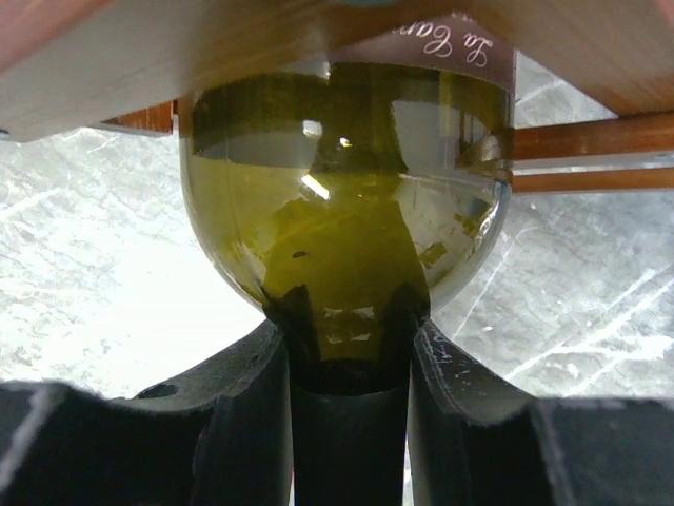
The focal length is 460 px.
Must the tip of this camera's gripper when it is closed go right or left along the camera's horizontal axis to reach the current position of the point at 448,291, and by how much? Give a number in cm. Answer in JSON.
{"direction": "right", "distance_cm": 2.0}

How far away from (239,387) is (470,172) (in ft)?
0.20

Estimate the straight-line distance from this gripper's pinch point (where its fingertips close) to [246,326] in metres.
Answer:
0.13

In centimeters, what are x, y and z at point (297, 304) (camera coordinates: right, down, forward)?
(-0.8, 1.1, 9.8)

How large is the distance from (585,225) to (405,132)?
0.711ft

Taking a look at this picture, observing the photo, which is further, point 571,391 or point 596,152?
point 571,391

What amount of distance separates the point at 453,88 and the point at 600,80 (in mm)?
26

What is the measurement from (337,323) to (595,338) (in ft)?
0.74

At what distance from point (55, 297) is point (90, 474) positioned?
25.6cm

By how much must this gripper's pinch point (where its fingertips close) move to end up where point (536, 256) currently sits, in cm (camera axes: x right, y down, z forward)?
(11.0, -1.6, 10.8)

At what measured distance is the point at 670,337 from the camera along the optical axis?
10.21 inches

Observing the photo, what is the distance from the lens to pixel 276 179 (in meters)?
0.09

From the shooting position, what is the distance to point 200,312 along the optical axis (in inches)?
10.26

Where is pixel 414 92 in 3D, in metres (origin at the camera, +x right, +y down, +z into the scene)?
(0.015, -0.030, 0.084)

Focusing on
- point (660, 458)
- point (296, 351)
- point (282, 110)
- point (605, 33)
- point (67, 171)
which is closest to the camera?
point (660, 458)

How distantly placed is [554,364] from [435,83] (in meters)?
0.23

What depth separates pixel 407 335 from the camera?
0.348ft

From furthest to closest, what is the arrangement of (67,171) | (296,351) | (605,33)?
(67,171) > (296,351) > (605,33)

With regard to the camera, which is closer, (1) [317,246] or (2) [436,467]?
(2) [436,467]

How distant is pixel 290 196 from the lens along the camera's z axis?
0.09 metres

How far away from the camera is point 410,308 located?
0.333ft

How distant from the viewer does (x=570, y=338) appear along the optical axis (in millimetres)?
260

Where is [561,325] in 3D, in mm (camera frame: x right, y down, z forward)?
(134, 43, 259)

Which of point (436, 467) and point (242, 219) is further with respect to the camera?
point (242, 219)

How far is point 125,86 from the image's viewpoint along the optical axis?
0.240 feet

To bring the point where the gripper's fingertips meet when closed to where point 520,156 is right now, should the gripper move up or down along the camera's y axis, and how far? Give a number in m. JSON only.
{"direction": "up", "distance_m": 0.044}

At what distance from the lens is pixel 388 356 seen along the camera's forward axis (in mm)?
106
